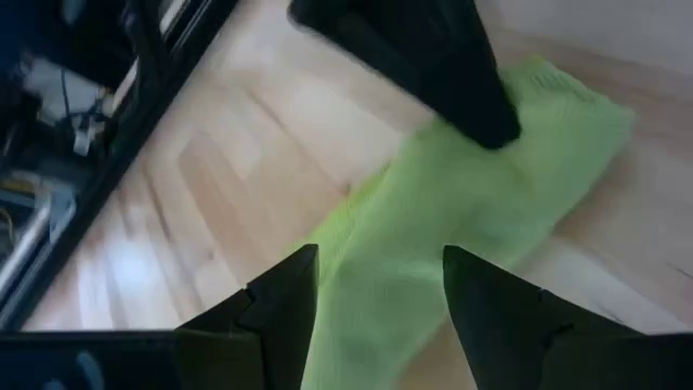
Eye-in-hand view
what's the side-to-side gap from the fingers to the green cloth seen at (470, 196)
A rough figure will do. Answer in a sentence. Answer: Centering the tool tip on the green cloth seen at (470, 196) calls for a sideways translation of 4cm right.
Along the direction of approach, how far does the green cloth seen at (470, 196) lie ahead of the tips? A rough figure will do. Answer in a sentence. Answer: The approach depth from the fingertips to the green cloth seen at (470, 196) is about 4cm.
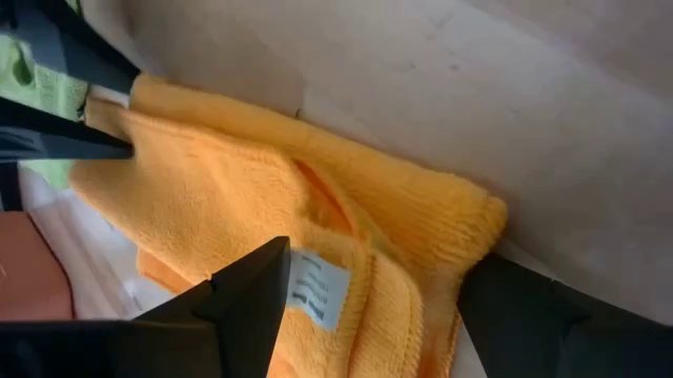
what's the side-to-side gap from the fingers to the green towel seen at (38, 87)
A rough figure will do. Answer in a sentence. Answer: Centering the tool tip on the green towel seen at (38, 87) calls for a sideways translation of 21cm left.
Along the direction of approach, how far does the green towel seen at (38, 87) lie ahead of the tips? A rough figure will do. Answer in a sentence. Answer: The approach depth from the fingertips to the green towel seen at (38, 87) is about 14cm.
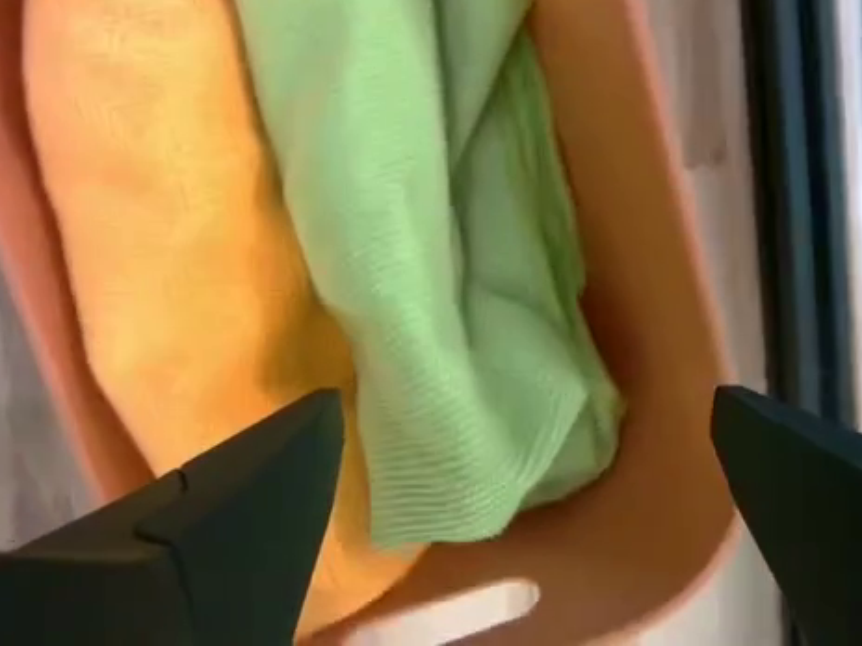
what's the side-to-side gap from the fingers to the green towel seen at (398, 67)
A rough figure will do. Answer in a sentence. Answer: Centering the tool tip on the green towel seen at (398, 67) calls for a sideways translation of 3cm left.
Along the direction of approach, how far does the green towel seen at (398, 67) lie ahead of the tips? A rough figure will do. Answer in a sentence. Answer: The approach depth from the fingertips to the green towel seen at (398, 67) is about 4cm.
